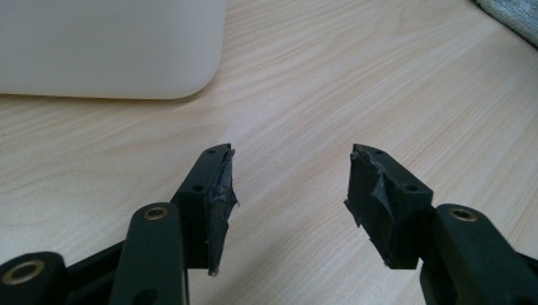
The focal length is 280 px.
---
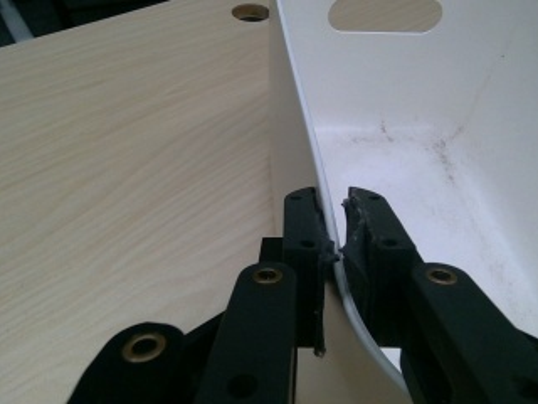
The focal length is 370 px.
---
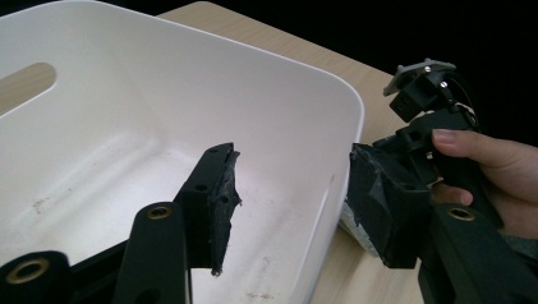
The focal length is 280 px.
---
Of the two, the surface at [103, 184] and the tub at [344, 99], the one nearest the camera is the tub at [344, 99].
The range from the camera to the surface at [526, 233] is 231 millimeters.
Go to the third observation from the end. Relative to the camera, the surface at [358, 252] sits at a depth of 145 millimeters.
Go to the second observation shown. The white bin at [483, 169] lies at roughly 282 millimeters from the camera.
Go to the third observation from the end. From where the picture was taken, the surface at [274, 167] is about 163 millimeters away.
